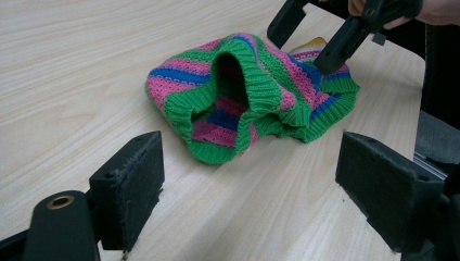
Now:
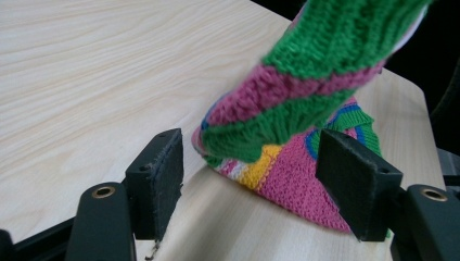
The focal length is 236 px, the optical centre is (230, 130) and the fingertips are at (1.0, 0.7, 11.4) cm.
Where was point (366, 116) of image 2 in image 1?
[352, 85]
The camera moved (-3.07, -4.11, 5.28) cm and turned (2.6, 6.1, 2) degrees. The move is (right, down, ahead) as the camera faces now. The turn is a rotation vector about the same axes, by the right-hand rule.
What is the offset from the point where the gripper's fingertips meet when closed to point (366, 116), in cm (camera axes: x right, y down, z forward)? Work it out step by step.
Same point in image 1: (352, 85)
Lens distortion: small
Corrected for the turn = (352, 85) rotated by (-2.6, -6.1, -2) degrees = (320, 94)
Shift in x = 320 - 366 = -46 px
Pixels from centre = 320 - 230 = 90 px
Depth = (focal length * move right - pixels from centre * move ahead) / shift = (236 * (-3.07) - 90 * 5.28) / (-46) = (-724.52 - 475.2) / (-46) = -1199.72 / (-46) = 26.1 cm
Right of the camera = (x - centre x) * depth / focal length = (366 - 230) * 26.1 / 236 = 15.0 cm
Down from the camera = (y - centre y) * depth / focal length = (116 - 130) * 26.1 / 236 = -1.5 cm
Offset = (right, down, depth) - fingertips = (15.0, -1.5, 26.1) - (1.0, 0.7, 11.4) = (14.0, -2.2, 14.7) cm
Between the fingers? no
